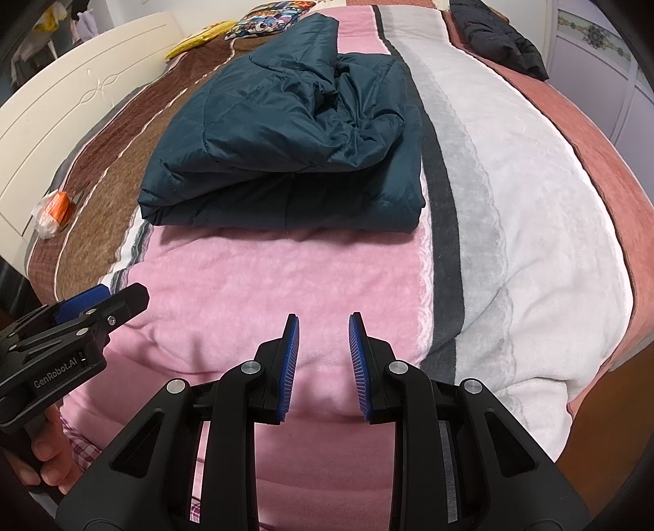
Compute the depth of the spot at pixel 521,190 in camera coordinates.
The depth is 239mm.
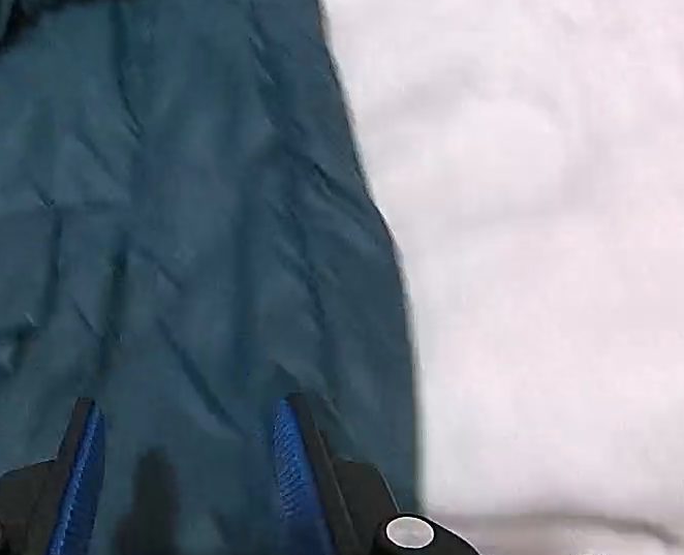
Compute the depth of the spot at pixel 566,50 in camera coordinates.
The depth is 220mm.
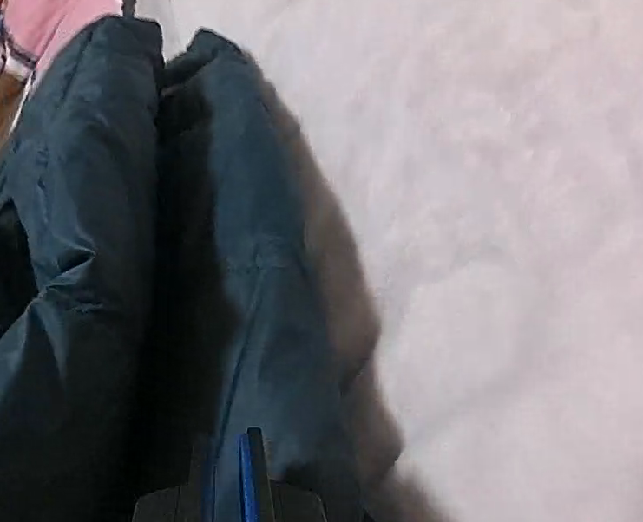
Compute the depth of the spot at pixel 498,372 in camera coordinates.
The depth is 151mm.
